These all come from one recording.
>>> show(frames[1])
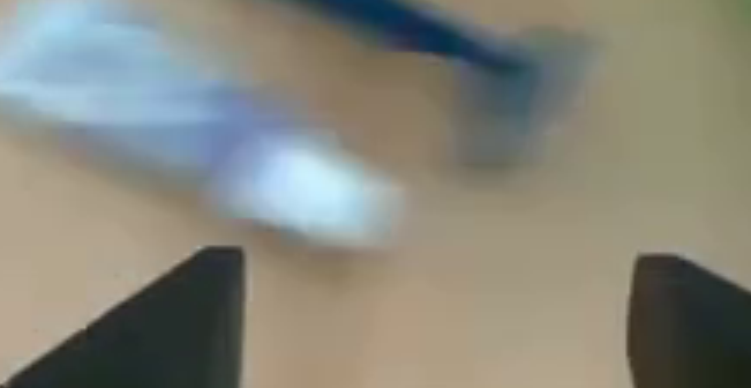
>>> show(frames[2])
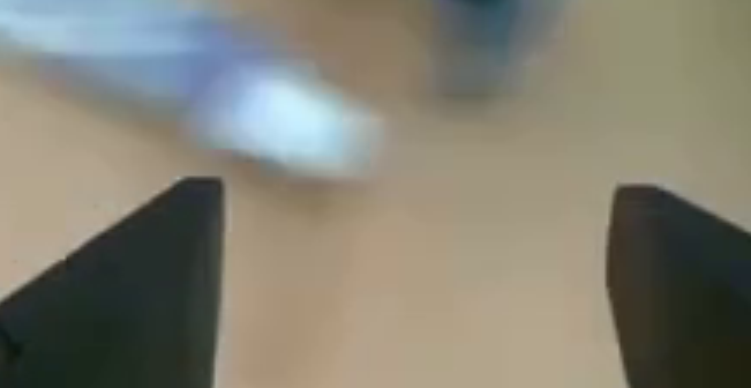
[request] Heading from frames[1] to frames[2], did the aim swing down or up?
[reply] Down.
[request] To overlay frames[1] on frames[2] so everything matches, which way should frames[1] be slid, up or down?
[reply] Up.
